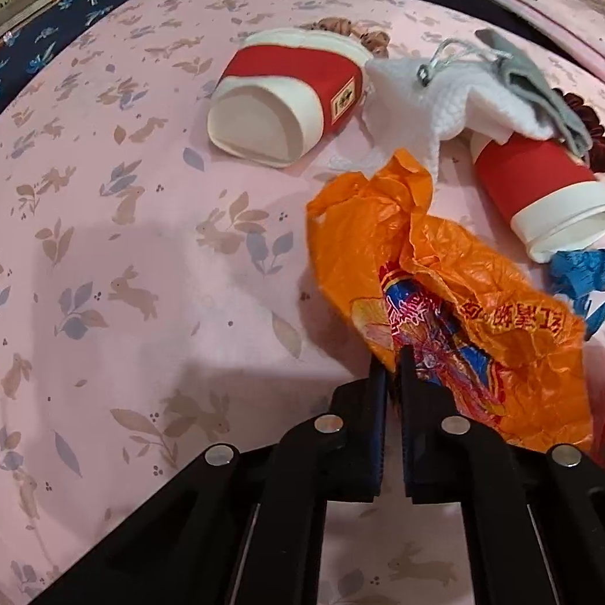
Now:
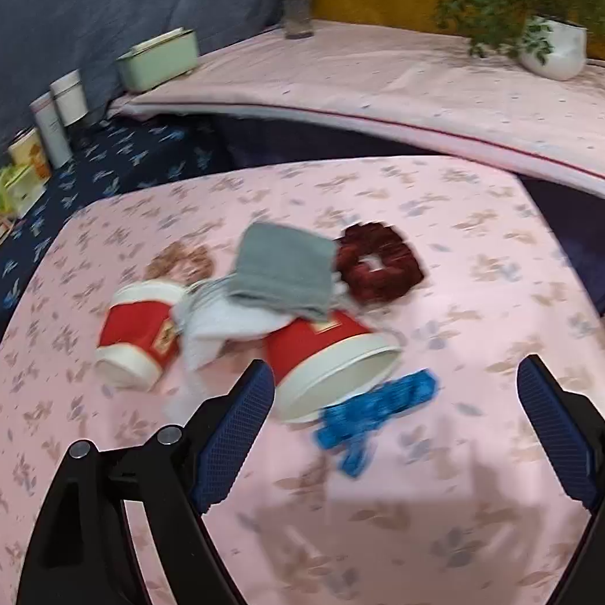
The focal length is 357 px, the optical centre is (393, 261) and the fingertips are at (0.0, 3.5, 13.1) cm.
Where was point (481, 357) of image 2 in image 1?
out of view
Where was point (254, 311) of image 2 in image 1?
[523, 105]
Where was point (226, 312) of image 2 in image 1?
[498, 87]
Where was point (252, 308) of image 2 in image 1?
[521, 101]
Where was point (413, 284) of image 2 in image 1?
out of view
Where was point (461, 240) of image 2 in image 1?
out of view
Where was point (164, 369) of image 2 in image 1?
[320, 142]
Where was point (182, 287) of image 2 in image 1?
[371, 55]
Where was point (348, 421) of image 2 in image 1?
[589, 271]
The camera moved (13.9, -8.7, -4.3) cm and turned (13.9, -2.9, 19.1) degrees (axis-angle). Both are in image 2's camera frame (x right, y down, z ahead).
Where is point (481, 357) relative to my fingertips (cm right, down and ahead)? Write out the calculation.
Same point in image 1: out of view, so can't triangulate
Depth ≈ 25.3 cm
Right of the camera ≈ 6.6 cm
Down from the camera ≈ 7.1 cm
From the fingertips = (right, down, depth) - fingertips = (6.6, 7.1, 25.3) - (0.0, 3.5, 13.1) = (6.6, 3.6, 12.2) cm
Between the fingers? no
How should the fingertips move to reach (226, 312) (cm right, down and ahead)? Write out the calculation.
Same point in image 1: (498, 87)
Lens distortion: too large to triangulate
Depth ≈ 20.5 cm
Right of the camera ≈ -10.4 cm
Down from the camera ≈ 3.2 cm
From the fingertips = (right, down, depth) - fingertips = (-10.4, 3.2, 20.5) - (0.0, 3.5, 13.1) = (-10.4, -0.3, 7.4) cm
Between the fingers? no
